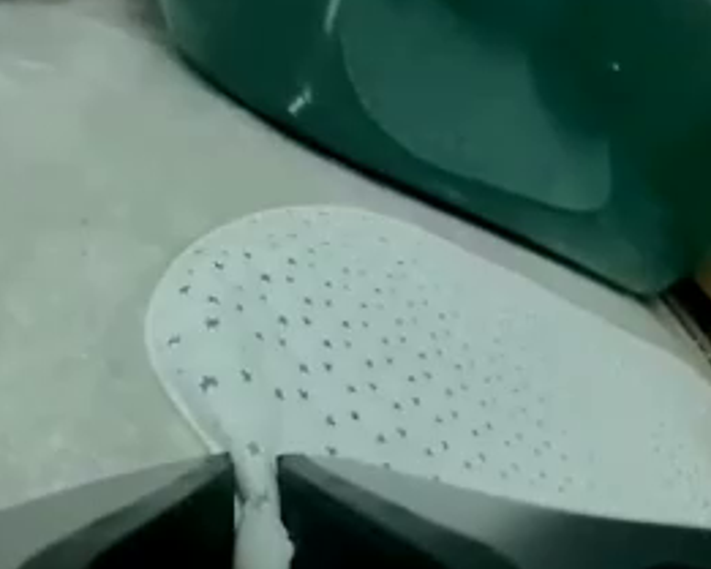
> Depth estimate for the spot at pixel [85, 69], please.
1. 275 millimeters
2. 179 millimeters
1
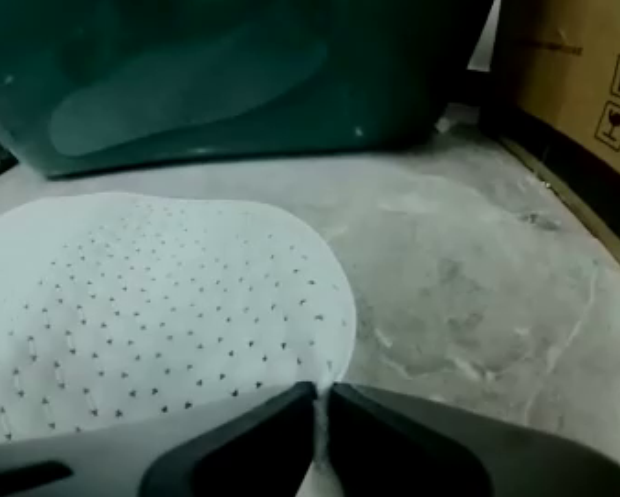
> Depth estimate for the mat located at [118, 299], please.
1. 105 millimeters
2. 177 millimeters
2
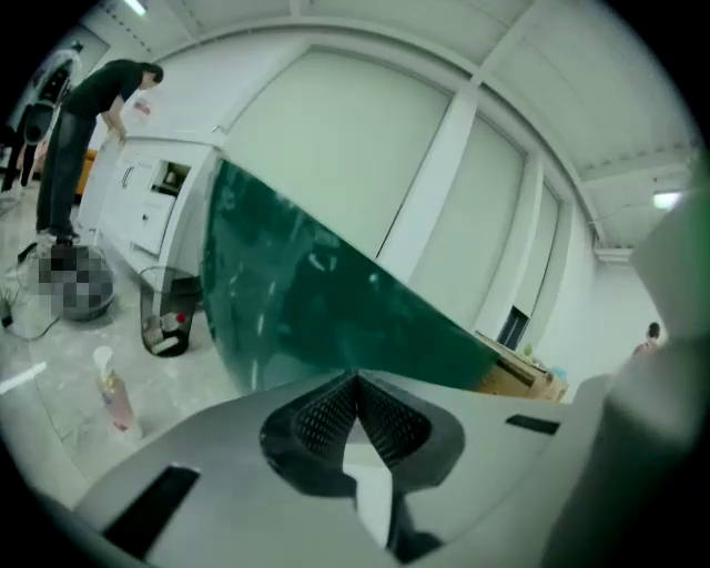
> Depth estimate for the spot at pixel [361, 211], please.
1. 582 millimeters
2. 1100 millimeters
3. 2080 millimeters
2
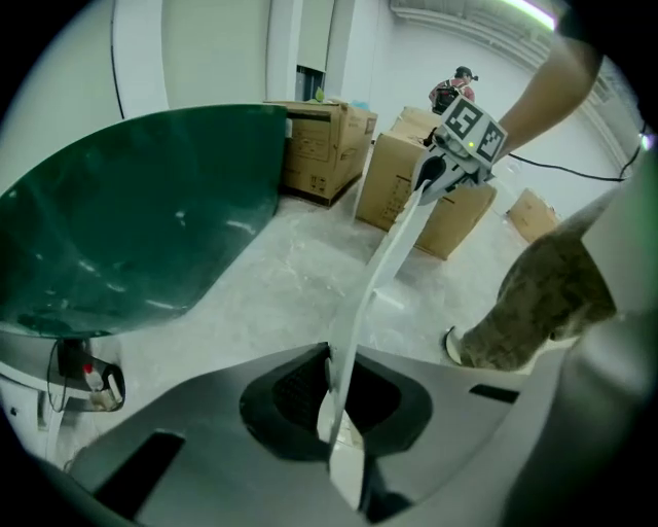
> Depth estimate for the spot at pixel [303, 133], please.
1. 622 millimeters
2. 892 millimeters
1
